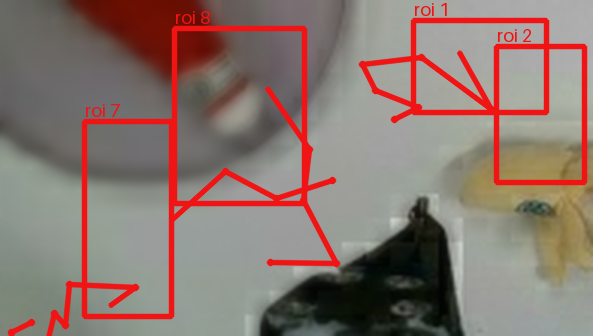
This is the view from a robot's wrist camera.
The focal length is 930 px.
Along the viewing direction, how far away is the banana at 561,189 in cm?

Looking through the camera, the banana at 561,189 is about 54.6cm away.

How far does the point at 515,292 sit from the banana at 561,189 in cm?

A straight line from the banana at 561,189 to the point at 515,292 would be 7.1cm long.

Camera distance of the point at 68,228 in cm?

As far as I can tell, the point at 68,228 is 58.9cm from the camera.

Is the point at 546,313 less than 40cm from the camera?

Nope

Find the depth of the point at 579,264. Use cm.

As far as I can tell, the point at 579,264 is 56.1cm from the camera.

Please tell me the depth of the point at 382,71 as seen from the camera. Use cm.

The range from the camera to the point at 382,71 is 56.6cm.

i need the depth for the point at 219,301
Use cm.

The point at 219,301 sits 58.2cm from the camera.

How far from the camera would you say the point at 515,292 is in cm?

The depth of the point at 515,292 is 56.9cm.

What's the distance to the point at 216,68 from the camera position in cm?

The picture puts the point at 216,68 at a depth of 51.8cm.

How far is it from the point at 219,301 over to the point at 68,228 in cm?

The vector from the point at 219,301 to the point at 68,228 has a length of 10.2cm.

